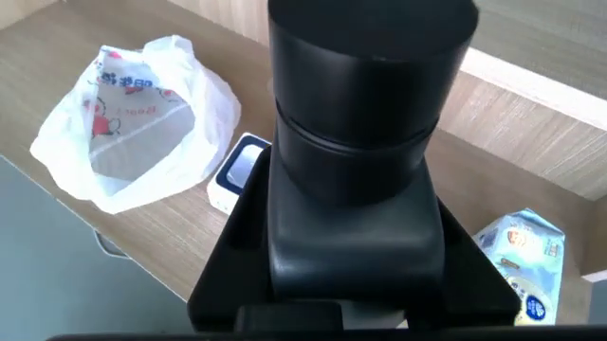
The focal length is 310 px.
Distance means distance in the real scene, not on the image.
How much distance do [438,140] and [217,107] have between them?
388 mm

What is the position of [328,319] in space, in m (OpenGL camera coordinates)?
(0.005, -0.030, -0.061)

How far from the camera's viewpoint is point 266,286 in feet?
0.242

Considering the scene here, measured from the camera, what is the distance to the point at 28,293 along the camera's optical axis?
40.23 inches

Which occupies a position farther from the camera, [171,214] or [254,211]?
[171,214]

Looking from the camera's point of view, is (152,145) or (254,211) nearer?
(254,211)

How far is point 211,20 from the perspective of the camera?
2.215ft

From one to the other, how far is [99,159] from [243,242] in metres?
0.524

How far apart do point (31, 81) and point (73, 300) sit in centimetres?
77.4

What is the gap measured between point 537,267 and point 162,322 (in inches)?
41.04

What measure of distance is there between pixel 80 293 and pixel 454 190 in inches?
46.48

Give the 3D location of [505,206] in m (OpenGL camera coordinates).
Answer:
(0.334, -0.061, -0.501)

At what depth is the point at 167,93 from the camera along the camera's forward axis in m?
0.558

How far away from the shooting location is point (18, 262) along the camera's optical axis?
1.072 metres

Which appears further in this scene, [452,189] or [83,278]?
[83,278]

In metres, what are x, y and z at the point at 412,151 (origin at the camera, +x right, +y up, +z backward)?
(0.022, 0.004, -0.062)

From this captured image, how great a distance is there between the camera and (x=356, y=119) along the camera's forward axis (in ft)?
0.173

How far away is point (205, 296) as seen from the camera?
0.071 m

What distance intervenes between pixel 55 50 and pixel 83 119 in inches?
11.69

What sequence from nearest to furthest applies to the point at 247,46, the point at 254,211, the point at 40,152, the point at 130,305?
the point at 254,211 < the point at 40,152 < the point at 247,46 < the point at 130,305

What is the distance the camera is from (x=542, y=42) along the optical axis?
0.294 meters

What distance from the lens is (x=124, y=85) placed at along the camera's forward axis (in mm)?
546

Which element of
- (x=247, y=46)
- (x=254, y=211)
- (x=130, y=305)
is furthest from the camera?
(x=130, y=305)
